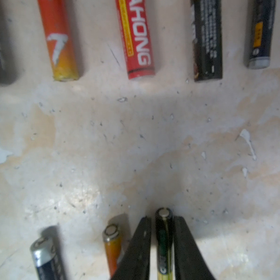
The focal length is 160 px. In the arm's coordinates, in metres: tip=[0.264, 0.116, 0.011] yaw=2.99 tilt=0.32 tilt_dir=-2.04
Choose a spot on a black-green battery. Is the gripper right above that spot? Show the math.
Black-green battery: pixel (164, 245)
Going straight down, the gripper lands at: (163, 228)
Offset right in the image ≈ 0.000 m
Offset up in the image ≈ -0.005 m
Image right, in the arm's axes = (cos(yaw), sin(yaw)) = (cos(2.99), sin(2.99)) = (-0.989, 0.151)
Image up, in the arm's axes = (-sin(yaw), cos(yaw)) = (-0.151, -0.989)
Move = offset right × image right + offset up × image up = 0.000 × (-0.989, 0.151) + (-0.005) × (-0.151, -0.989) = (0.001, 0.005) m
Target = tip + move = (0.264, 0.116) + (0.001, 0.005) = (0.265, 0.121) m
Length of the move = √(0.001² + 0.005²) = 0.005 m
Lined up (within 0.02 m)? 0.005 < 0.02, so yes
